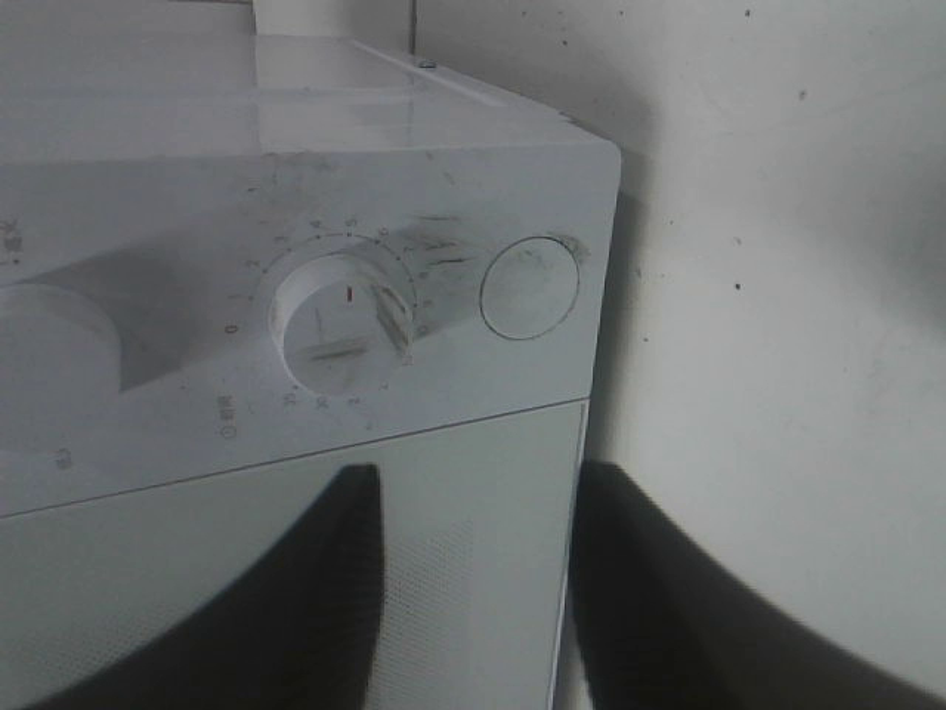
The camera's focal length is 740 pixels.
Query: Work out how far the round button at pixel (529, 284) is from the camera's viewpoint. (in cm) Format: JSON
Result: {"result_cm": 23.3}
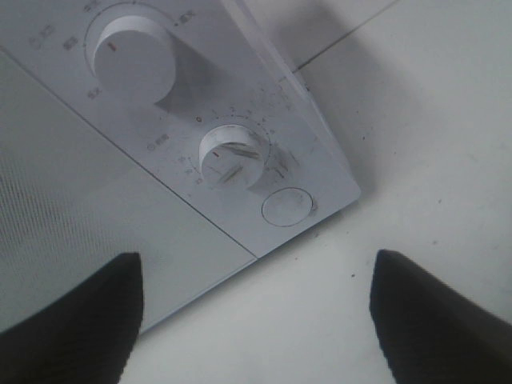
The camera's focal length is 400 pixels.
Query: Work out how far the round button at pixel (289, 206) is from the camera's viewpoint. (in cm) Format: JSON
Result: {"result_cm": 27.1}
